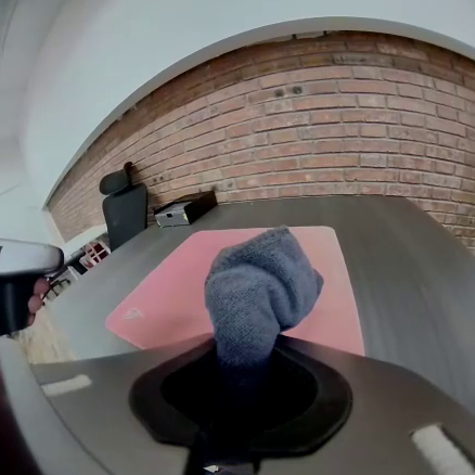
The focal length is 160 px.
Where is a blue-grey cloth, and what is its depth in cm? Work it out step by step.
Pixel: (262, 285)
Endpoints: (207, 276), (286, 329)
Apparent size = √((286 − 207)² + (329 − 276)²) = 95 px
Real size ≈ 5.7 cm
Distance from the camera = focal length × real size / apparent size = 160 × 5.7 / 95 = 9.6 cm
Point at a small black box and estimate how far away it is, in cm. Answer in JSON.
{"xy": [183, 210], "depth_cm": 63.4}
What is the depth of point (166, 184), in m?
0.903
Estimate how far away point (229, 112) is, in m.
0.588
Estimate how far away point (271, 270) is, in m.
0.094
